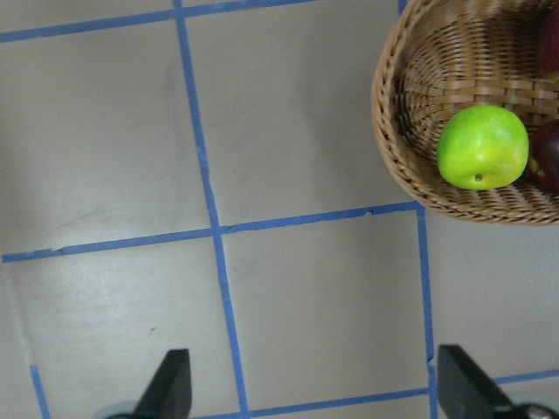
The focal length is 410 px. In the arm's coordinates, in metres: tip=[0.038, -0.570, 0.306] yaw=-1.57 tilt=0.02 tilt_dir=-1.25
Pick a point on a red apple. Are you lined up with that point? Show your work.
Red apple: at (544, 143)
Spot straight below the gripper: (286, 232)
Offset right in the picture ≈ 0.265 m
Offset up in the picture ≈ 0.092 m
Picture right, in the arm's axes = (cos(yaw), sin(yaw)) = (cos(-1.57), sin(-1.57)) = (0.001, -1.000)
Picture up, in the arm's axes = (-sin(yaw), cos(yaw)) = (1.000, 0.001)
Move = offset right × picture right + offset up × picture up = 0.265 × (0.001, -1.000) + 0.092 × (1.000, 0.001) = (0.092, -0.265) m
New position = tip + move = (0.038, -0.570) + (0.092, -0.265) = (0.130, -0.835) m
Length of the move = √(0.092² + (-0.265)²) = 0.281 m
Lined up (within 0.02 m)? 0.281 ≥ 0.02, so no
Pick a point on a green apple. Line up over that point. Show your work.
Green apple: at (482, 148)
Spot straight below the gripper: (286, 232)
Offset right in the picture ≈ 0.177 m
Offset up in the picture ≈ 0.086 m
Picture right, in the arm's axes = (cos(yaw), sin(yaw)) = (cos(-1.57), sin(-1.57)) = (0.001, -1.000)
Picture up, in the arm's axes = (-sin(yaw), cos(yaw)) = (1.000, 0.001)
Move = offset right × picture right + offset up × picture up = 0.177 × (0.001, -1.000) + 0.086 × (1.000, 0.001) = (0.086, -0.177) m
New position = tip + move = (0.038, -0.570) + (0.086, -0.177) = (0.124, -0.747) m
Length of the move = √(0.086² + (-0.177)²) = 0.197 m
Lined up already (within 0.02 m)? 0.197 ≥ 0.02, so no
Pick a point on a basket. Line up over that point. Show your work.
Basket: at (455, 56)
Spot straight below the gripper: (286, 232)
Offset right in the picture ≈ 0.181 m
Offset up in the picture ≈ 0.186 m
Picture right, in the arm's axes = (cos(yaw), sin(yaw)) = (cos(-1.57), sin(-1.57)) = (0.001, -1.000)
Picture up, in the arm's axes = (-sin(yaw), cos(yaw)) = (1.000, 0.001)
Move = offset right × picture right + offset up × picture up = 0.181 × (0.001, -1.000) + 0.186 × (1.000, 0.001) = (0.186, -0.181) m
New position = tip + move = (0.038, -0.570) + (0.186, -0.181) = (0.224, -0.751) m
Length of the move = √(0.186² + (-0.181)²) = 0.260 m
Lined up already (within 0.02 m)? 0.260 ≥ 0.02, so no
